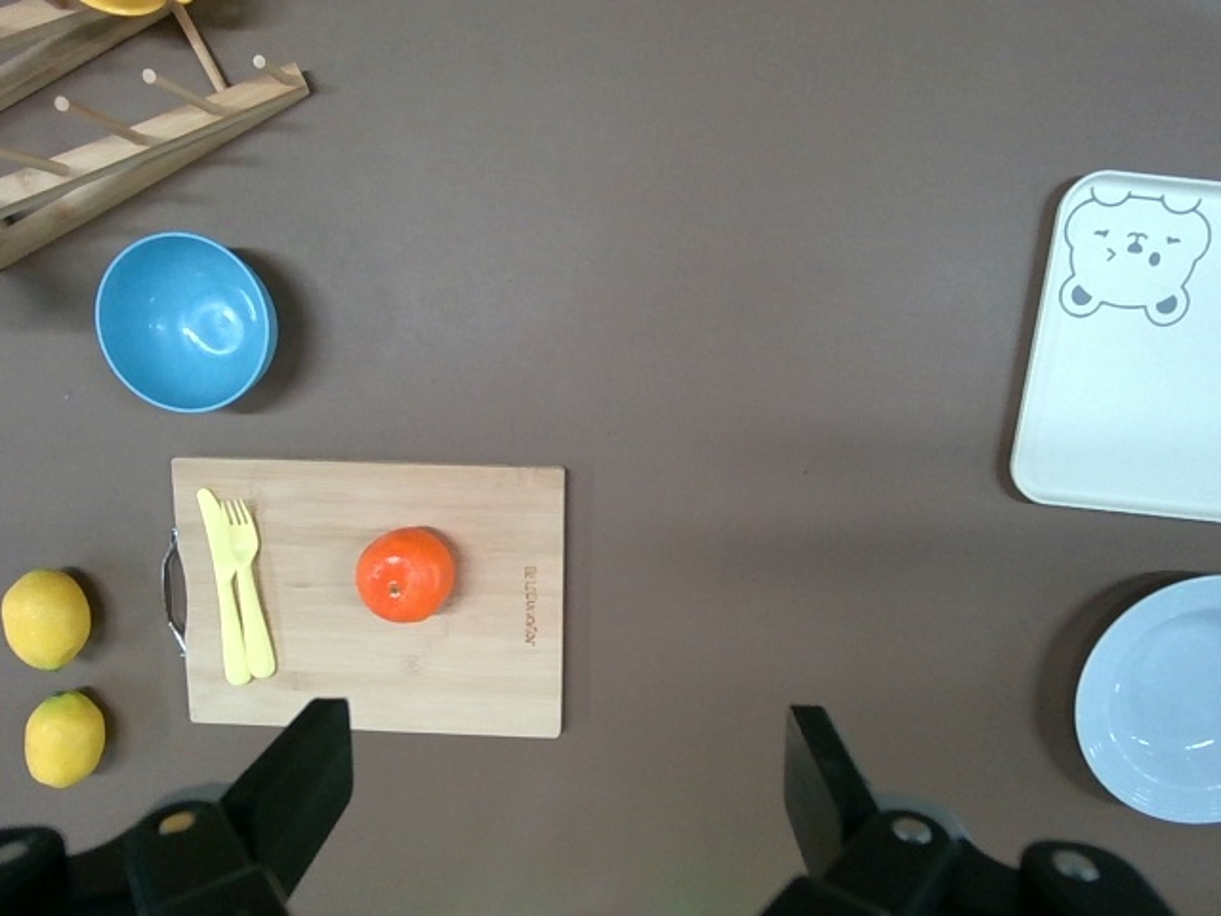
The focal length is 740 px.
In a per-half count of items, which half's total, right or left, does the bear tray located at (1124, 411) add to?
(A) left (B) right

(B)

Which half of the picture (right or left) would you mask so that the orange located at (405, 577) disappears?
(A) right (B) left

(B)

